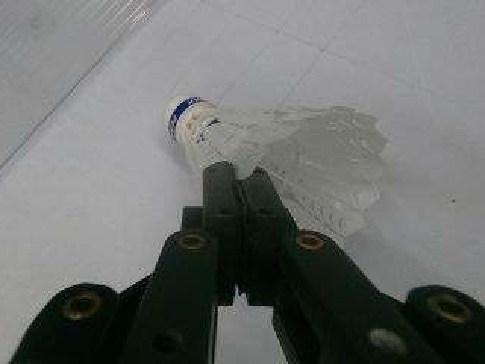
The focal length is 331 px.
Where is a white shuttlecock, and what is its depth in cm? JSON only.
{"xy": [279, 152], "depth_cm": 12.6}
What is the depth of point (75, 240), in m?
0.175
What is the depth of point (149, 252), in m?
0.162
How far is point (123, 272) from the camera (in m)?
0.162
